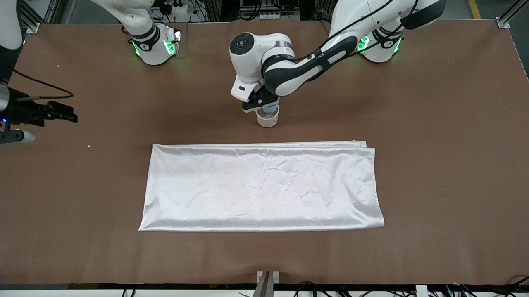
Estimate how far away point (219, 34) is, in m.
1.33
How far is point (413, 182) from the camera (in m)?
1.06
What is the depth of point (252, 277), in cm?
95.4
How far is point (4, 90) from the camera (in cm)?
54.4
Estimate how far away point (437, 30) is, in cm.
132.2
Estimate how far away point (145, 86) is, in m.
1.24
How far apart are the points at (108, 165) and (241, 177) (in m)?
0.55
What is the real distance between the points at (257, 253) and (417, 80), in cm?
101.6
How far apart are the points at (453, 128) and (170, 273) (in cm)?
125.0
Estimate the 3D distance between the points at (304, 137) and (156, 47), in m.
0.76
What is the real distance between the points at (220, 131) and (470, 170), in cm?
101.5
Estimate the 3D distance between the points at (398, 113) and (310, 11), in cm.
157.3
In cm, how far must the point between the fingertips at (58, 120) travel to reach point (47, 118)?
8.0
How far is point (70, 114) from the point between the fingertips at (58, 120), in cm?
9.2
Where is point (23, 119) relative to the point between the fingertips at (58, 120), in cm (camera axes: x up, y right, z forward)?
-1.0, 1.9, -12.7
